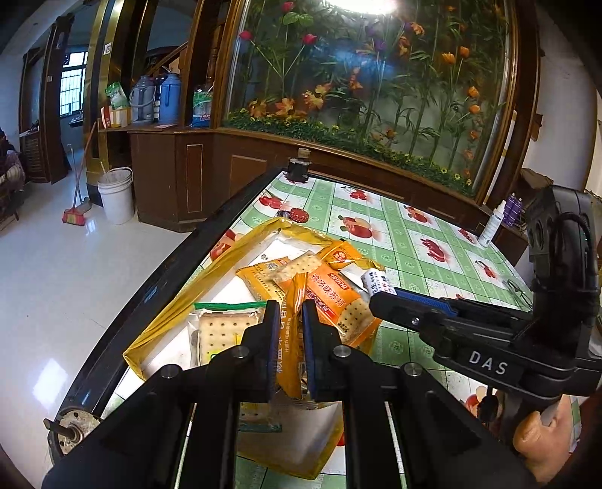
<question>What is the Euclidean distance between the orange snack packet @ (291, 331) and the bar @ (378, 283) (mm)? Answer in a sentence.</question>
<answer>A straight line from the orange snack packet @ (291, 331) to the bar @ (378, 283) would be 84 mm long.</answer>
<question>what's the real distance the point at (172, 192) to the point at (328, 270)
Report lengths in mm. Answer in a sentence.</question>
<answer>The distance of the point at (172, 192) from the point at (328, 270) is about 1422 mm.</answer>
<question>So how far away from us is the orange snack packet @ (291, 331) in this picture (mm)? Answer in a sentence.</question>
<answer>The depth at the orange snack packet @ (291, 331) is 113 mm.</answer>
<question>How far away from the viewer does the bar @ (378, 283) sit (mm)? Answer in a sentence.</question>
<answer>The range from the camera to the bar @ (378, 283) is 163 mm.</answer>
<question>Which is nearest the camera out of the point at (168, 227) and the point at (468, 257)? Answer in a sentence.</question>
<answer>Looking at the point at (168, 227) and the point at (468, 257), what sits nearer the lens is the point at (468, 257).</answer>
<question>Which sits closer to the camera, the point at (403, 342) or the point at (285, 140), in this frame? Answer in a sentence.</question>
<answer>Between the point at (285, 140) and the point at (403, 342), the nearer to the camera turns out to be the point at (403, 342).</answer>
